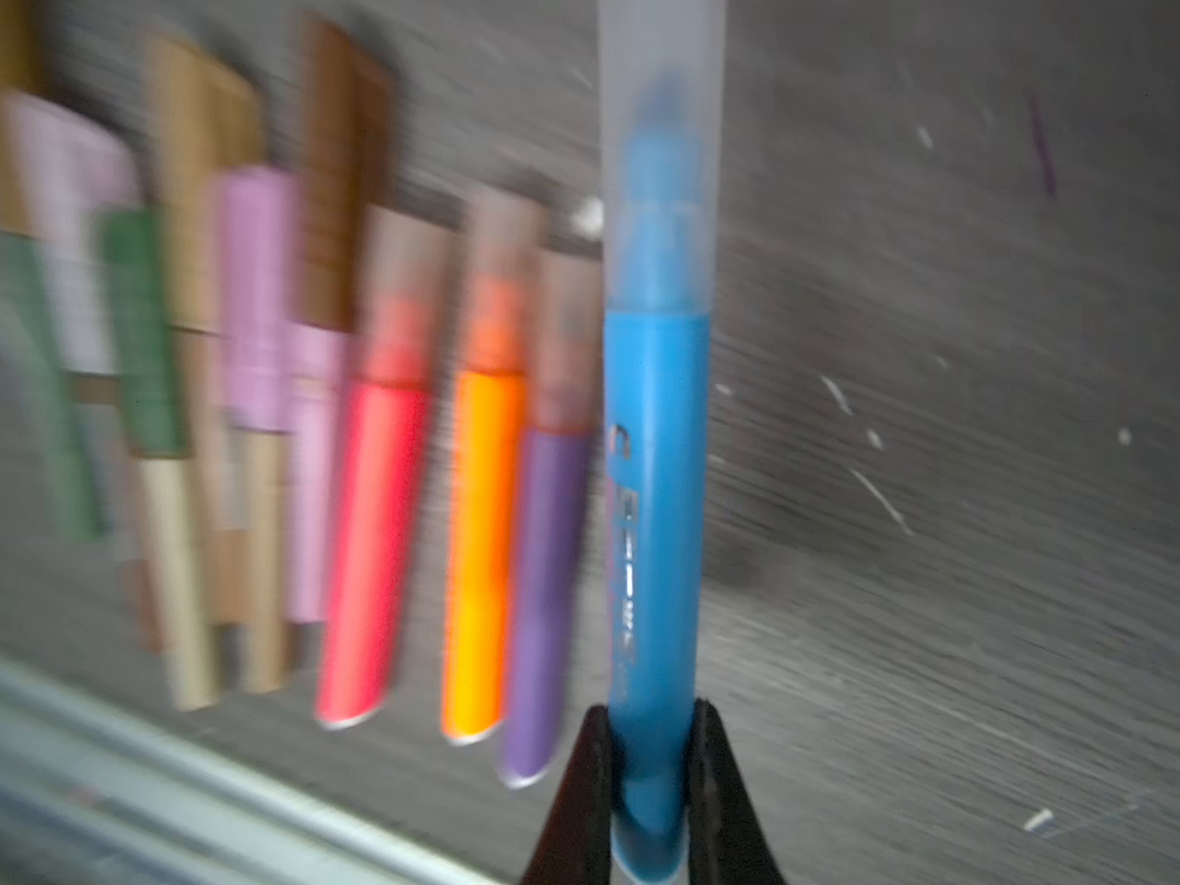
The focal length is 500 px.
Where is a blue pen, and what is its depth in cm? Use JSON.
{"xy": [658, 677], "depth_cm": 7.6}
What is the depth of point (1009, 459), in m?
0.112
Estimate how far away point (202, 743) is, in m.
0.172
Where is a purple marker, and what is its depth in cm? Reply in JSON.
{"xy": [564, 382], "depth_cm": 11.2}
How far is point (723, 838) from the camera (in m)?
0.063
